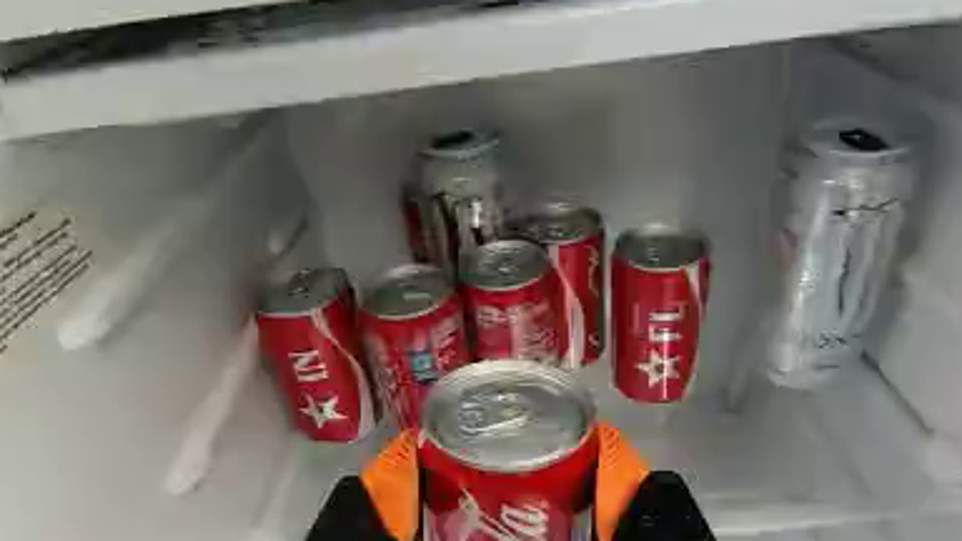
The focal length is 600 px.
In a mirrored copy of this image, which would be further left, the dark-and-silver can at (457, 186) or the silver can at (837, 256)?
The silver can

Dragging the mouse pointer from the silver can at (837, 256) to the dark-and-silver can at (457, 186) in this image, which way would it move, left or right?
Left

